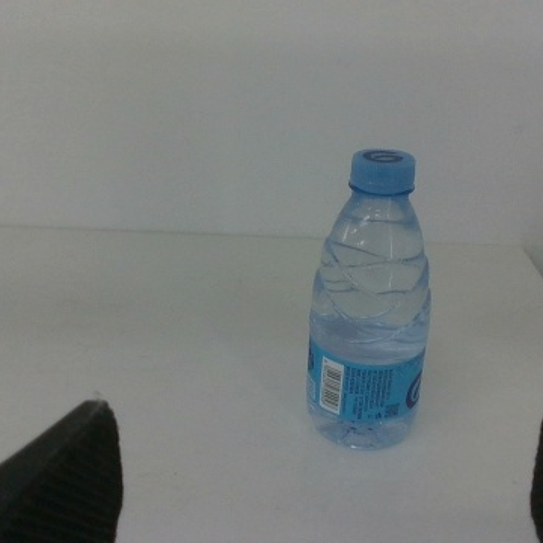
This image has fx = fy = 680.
Operator: Measure the width of the bottle located at (371, 308) from the image. No need to be exact.
Robot: 6cm
Operator: length the bottle located at (371, 308) please
No need to be exact.
Robot: 16cm
Operator: Please report the distance between the lens and the bottle located at (371, 308). No need to be exact.
Robot: 35cm
